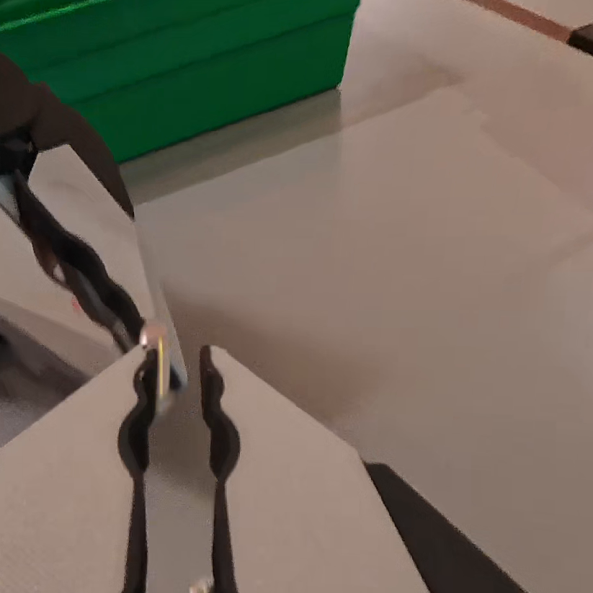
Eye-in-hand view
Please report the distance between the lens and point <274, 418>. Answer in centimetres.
Around 10.4 centimetres.

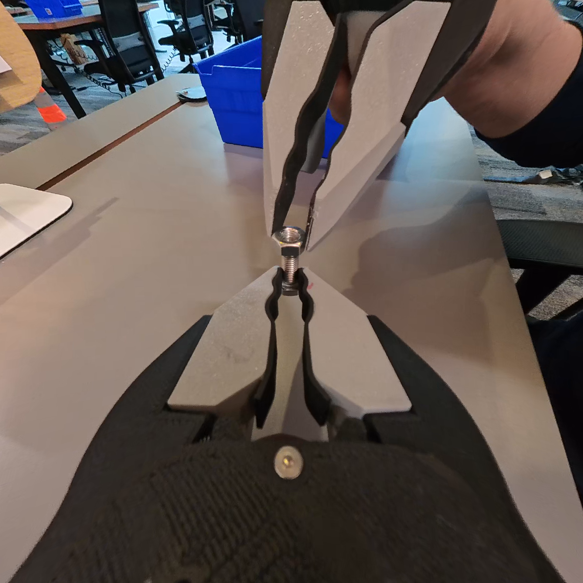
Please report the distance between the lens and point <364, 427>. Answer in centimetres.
Around 6.0 centimetres.

